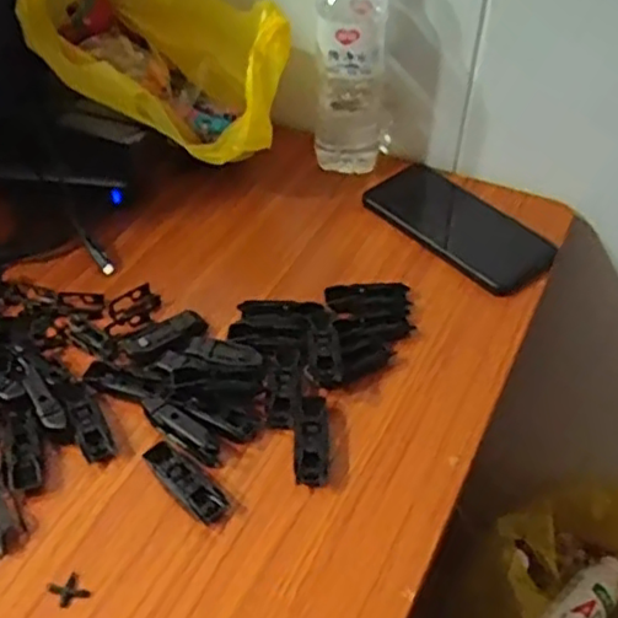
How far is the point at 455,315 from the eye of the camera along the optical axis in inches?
23.27

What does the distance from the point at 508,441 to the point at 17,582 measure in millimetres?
719

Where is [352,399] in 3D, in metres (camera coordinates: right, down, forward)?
(0.031, 0.065, 0.541)

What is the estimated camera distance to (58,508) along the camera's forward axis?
0.473 meters

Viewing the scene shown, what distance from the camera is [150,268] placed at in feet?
2.068

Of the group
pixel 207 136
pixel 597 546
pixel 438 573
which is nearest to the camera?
pixel 207 136

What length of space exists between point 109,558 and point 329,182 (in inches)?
16.92

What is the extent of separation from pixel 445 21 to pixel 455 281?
0.236 metres

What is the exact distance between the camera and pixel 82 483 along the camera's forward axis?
48.8 centimetres

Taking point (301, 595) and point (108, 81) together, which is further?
point (108, 81)

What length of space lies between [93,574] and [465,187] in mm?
483

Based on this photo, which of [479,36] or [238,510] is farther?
[479,36]

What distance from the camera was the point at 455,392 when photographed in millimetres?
546

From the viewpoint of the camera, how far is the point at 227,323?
0.584 meters

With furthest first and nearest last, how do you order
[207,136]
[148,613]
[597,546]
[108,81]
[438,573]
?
[438,573] → [597,546] → [207,136] → [108,81] → [148,613]

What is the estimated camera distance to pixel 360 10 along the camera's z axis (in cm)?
68.1

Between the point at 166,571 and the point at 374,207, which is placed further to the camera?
the point at 374,207

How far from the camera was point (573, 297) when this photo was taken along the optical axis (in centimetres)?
82.5

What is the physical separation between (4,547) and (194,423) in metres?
0.136

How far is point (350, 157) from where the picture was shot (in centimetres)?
75.1

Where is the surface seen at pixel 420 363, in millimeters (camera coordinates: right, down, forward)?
(82, 40, 561)

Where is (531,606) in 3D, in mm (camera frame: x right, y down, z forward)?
(245, 328, 844)

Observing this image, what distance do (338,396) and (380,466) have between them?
0.211 ft
